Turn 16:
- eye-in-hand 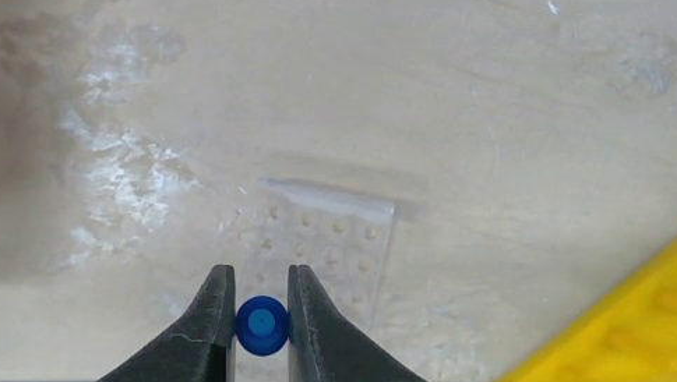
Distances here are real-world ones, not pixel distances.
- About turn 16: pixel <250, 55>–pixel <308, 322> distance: 290 millimetres
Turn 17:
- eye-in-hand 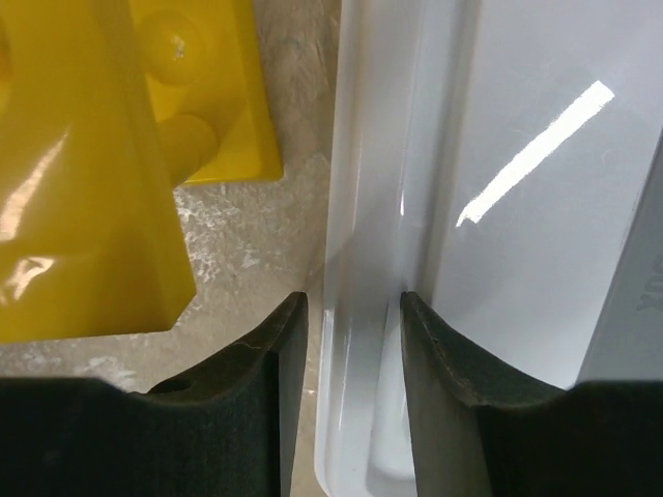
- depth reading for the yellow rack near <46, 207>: 50 millimetres
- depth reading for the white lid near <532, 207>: 132 millimetres
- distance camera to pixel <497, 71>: 119 millimetres
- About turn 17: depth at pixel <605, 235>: 134 millimetres
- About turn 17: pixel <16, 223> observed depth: 51 millimetres
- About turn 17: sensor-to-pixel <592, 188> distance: 129 millimetres
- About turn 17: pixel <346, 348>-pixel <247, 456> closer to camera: Pixel <247, 456>
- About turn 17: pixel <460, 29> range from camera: 116 millimetres
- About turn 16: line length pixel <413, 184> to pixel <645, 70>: 142 millimetres
